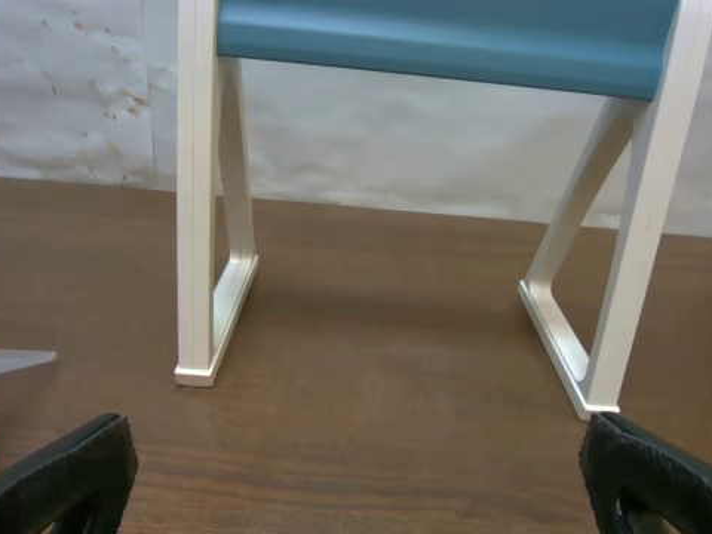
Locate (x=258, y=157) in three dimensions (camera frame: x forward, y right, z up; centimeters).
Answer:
(60.8, -12.1, 13.6)

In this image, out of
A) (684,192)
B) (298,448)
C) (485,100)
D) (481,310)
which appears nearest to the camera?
(298,448)

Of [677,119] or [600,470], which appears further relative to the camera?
[677,119]

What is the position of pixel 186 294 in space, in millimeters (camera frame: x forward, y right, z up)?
(315, -110, -18)

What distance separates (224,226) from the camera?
21.70 inches

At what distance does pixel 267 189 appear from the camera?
24.65 inches

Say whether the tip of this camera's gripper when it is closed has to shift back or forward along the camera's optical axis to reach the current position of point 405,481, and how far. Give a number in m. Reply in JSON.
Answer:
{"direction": "forward", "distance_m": 0.187}

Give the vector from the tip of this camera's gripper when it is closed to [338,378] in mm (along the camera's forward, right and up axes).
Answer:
(256, -13, -51)

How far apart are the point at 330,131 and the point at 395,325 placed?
28.5 cm

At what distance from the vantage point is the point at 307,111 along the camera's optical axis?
0.583m

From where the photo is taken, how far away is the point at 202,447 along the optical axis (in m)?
0.293

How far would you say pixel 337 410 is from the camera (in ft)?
1.081

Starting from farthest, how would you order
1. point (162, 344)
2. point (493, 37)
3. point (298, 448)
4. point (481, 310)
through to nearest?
point (481, 310), point (162, 344), point (298, 448), point (493, 37)

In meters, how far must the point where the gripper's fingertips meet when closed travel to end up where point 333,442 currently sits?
0.222

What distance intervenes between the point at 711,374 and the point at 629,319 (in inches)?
5.84

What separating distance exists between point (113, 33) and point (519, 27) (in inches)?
18.35

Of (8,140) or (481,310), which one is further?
(8,140)

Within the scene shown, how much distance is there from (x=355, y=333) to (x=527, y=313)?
168 millimetres

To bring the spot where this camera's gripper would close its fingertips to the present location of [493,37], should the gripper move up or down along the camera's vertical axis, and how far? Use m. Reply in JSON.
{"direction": "up", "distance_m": 0.160}

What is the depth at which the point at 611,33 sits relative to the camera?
274mm

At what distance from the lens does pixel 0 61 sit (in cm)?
55.2

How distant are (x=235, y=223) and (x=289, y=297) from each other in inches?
3.23

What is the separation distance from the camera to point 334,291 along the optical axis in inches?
17.93

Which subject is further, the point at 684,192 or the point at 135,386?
the point at 684,192

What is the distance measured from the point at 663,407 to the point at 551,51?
0.271 meters

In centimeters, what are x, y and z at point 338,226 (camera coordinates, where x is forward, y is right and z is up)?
(57.7, -2.0, 4.8)

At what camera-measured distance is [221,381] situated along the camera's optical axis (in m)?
0.341
